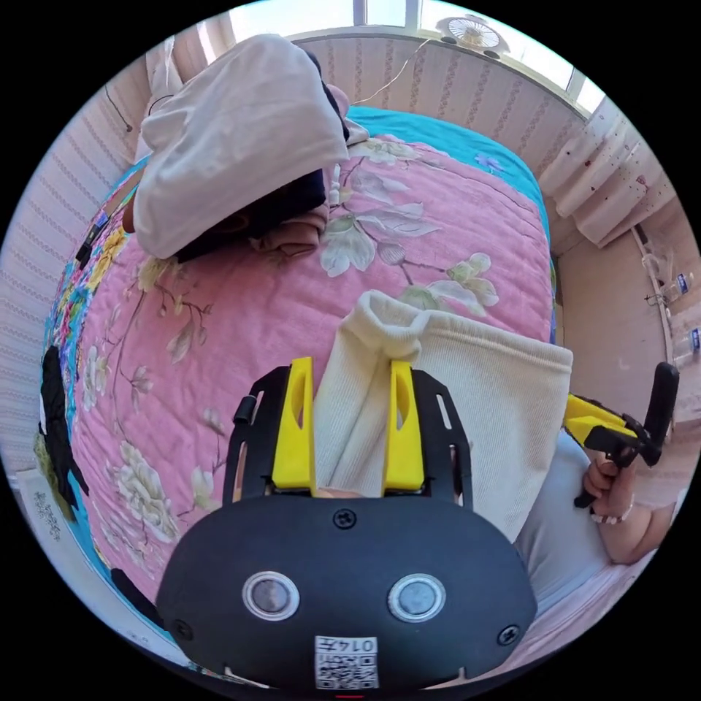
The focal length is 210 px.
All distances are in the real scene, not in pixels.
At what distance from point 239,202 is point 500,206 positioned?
416mm

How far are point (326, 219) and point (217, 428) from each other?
28.7cm

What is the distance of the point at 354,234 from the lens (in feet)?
0.79

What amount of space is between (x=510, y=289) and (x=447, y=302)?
0.11 metres

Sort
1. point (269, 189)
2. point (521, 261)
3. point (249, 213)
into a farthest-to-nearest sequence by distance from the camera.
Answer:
point (521, 261)
point (249, 213)
point (269, 189)

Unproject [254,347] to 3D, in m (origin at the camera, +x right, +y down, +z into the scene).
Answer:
(-0.112, -0.012, 0.216)

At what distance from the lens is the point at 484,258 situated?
0.23 metres

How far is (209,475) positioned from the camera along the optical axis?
0.19 meters

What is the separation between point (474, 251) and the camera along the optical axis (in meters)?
0.23

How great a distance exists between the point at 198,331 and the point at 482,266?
1.283ft

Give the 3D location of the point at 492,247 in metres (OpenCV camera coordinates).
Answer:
(0.204, -0.163, 0.235)

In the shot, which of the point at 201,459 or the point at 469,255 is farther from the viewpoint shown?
the point at 469,255

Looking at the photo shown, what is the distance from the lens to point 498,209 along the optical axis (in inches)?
9.99

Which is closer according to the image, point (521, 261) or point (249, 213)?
point (249, 213)

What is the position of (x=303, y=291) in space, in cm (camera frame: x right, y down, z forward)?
(-5.9, -7.8, 22.8)

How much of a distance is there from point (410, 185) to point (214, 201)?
29.6 centimetres

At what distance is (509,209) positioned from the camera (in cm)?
25.4

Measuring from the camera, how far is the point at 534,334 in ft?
0.71

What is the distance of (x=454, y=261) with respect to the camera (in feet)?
0.76

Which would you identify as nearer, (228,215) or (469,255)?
(228,215)

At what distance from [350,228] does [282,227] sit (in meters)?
0.09

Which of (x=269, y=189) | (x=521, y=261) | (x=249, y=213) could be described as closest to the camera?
(x=269, y=189)

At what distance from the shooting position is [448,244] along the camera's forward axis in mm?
237
